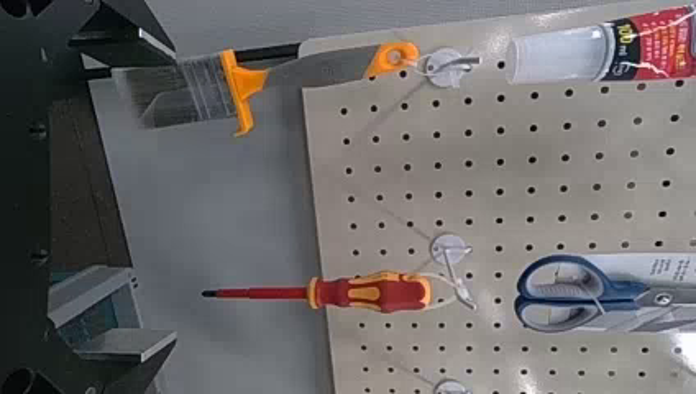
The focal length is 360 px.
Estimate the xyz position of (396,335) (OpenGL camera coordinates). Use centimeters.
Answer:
(5.1, -14.9, -39.4)

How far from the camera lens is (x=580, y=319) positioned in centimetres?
27.6

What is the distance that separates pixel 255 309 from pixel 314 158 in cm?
21.5

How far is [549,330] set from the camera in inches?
11.19

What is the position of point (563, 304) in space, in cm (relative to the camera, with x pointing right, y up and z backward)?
(16.0, -7.8, -26.5)

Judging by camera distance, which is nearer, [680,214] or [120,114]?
[680,214]

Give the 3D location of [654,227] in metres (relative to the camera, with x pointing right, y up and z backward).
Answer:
(0.283, -0.024, -0.329)

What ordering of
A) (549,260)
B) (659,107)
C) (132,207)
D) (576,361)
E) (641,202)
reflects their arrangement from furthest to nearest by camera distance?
(132,207) > (576,361) > (641,202) > (659,107) > (549,260)

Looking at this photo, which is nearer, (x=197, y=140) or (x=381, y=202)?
(x=381, y=202)

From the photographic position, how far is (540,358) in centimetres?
37.7

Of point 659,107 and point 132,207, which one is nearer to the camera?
point 659,107

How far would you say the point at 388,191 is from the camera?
35.5 cm

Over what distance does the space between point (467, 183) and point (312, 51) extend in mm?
192

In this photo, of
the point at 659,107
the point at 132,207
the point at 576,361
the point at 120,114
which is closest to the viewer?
the point at 659,107

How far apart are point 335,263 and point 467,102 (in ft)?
0.681

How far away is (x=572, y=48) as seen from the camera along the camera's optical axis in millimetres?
219

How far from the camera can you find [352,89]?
0.336 metres

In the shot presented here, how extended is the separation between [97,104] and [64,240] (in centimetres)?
15.7

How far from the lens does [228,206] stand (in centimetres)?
41.4

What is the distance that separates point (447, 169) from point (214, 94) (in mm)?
216

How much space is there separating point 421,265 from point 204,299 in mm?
278

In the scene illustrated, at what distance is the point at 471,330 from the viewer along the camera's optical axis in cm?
38.0

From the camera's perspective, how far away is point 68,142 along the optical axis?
38.1 cm
